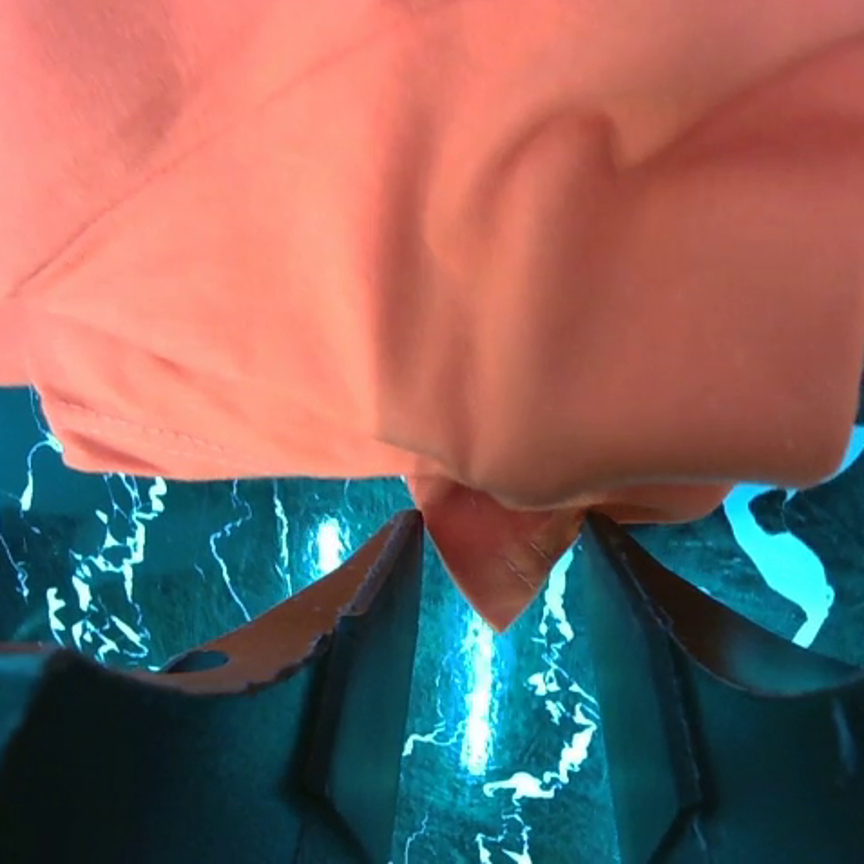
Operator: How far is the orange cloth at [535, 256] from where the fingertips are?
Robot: 6.6 centimetres
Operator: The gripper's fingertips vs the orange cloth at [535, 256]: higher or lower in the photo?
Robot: lower
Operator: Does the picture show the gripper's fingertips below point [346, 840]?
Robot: no
